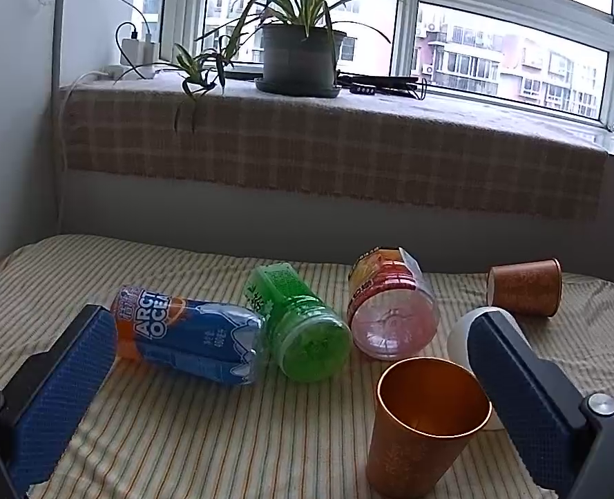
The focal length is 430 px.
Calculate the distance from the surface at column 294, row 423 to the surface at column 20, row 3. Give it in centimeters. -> 60.1
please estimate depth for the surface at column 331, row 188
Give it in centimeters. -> 62.1
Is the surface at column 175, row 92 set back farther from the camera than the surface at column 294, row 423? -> Yes
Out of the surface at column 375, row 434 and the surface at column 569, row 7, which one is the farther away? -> surface at column 569, row 7
